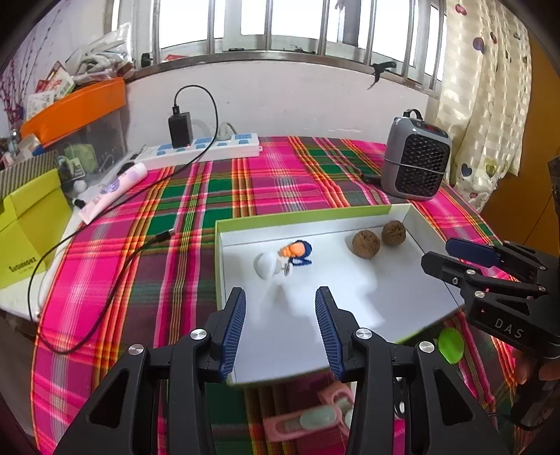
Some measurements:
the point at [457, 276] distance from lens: 11.0 cm
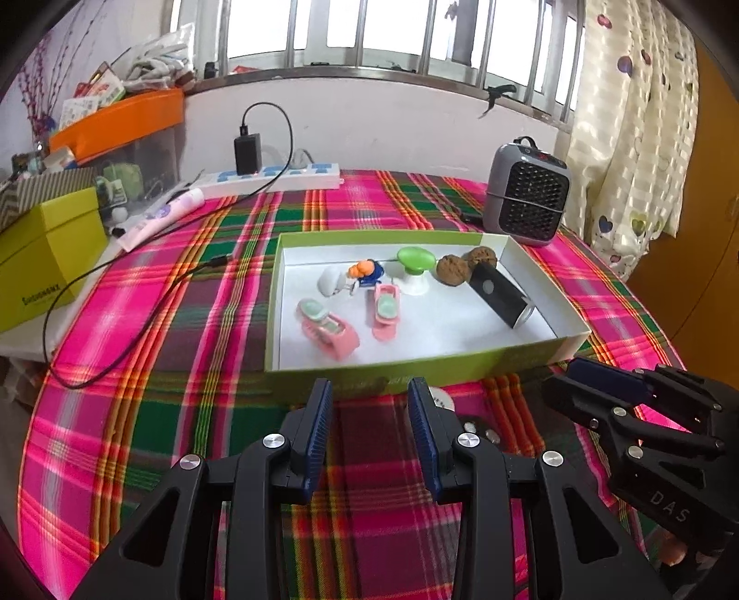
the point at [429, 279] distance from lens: 26.2 cm
